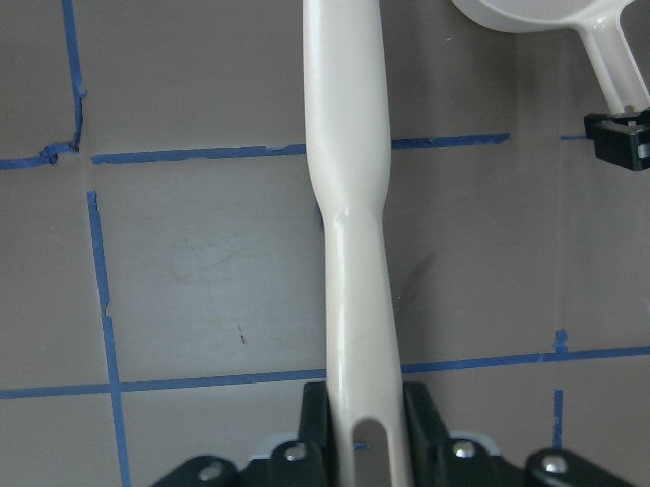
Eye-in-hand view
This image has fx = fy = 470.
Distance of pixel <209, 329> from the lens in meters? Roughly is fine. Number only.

0.49

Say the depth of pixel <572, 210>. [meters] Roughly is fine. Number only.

0.49

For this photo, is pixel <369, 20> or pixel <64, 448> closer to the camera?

pixel <369, 20>

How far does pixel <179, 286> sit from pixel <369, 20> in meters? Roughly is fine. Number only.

0.37

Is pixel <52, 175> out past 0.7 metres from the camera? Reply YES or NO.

NO

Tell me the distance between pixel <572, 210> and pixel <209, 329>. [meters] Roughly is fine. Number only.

0.40

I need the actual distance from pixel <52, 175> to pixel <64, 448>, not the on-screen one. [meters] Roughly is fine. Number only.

0.29

